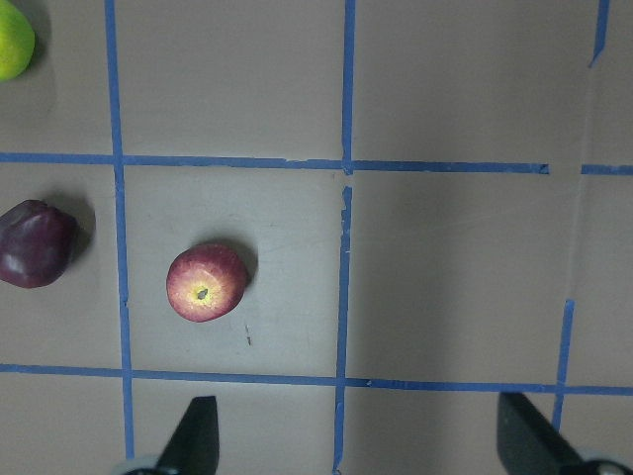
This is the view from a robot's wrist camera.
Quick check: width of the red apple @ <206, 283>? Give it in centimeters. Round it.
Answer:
Roughly 8 cm
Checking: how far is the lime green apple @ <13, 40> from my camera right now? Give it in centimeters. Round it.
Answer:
Roughly 41 cm
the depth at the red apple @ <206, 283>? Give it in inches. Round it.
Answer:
Roughly 17 in
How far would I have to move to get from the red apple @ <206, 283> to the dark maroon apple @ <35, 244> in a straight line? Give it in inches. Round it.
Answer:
Roughly 7 in
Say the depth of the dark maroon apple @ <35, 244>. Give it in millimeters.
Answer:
Roughly 436 mm
